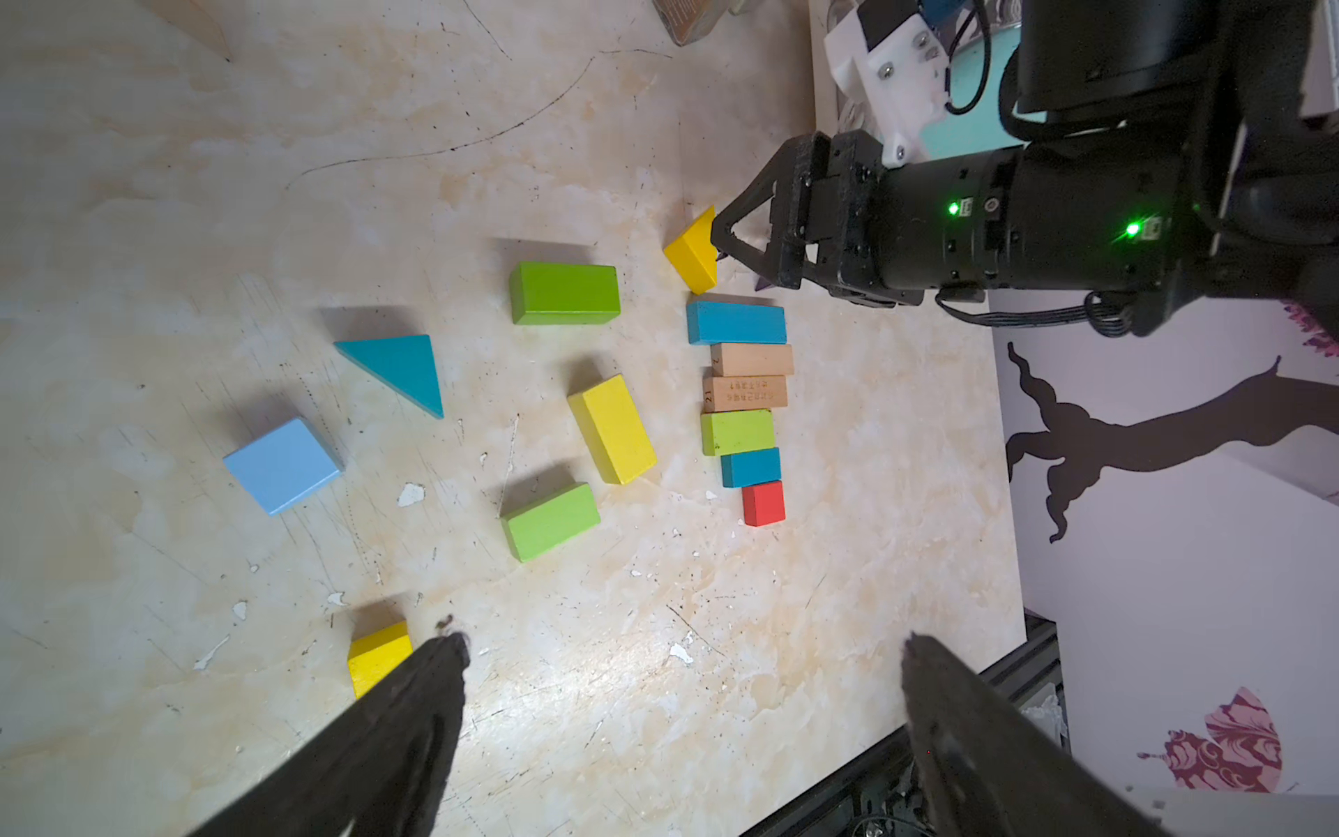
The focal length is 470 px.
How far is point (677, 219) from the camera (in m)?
0.36
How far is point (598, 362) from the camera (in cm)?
31.7
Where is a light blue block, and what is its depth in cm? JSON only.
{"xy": [746, 469], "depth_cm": 35.8}
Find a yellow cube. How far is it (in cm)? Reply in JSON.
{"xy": [602, 408], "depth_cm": 28.4}
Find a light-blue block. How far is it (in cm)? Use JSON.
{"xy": [286, 463], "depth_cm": 20.3}
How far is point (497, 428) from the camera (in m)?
0.28
